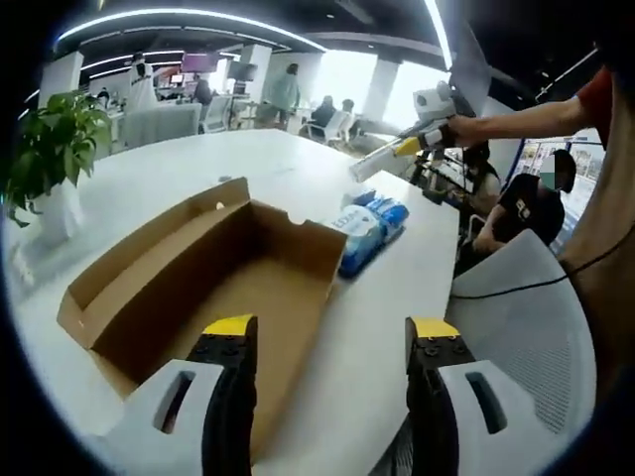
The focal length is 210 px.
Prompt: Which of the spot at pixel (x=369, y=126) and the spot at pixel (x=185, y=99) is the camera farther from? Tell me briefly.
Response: The spot at pixel (x=369, y=126), by depth.

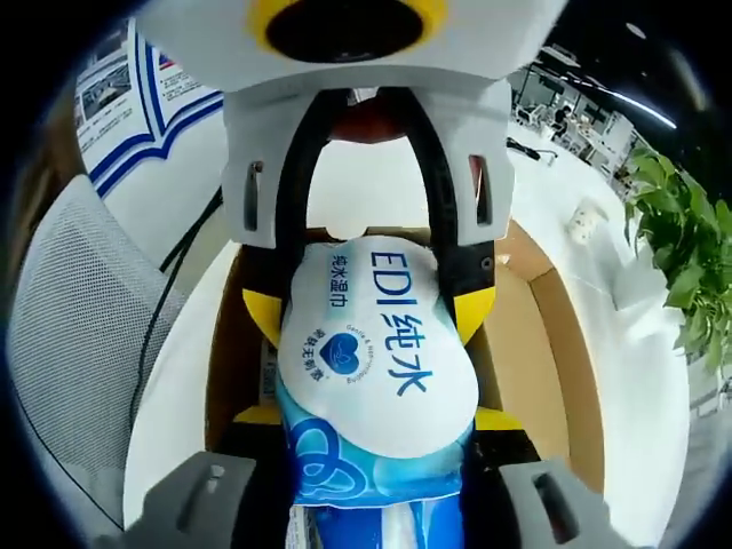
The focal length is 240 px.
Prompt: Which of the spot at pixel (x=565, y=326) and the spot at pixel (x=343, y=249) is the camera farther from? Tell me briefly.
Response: The spot at pixel (x=565, y=326), by depth.

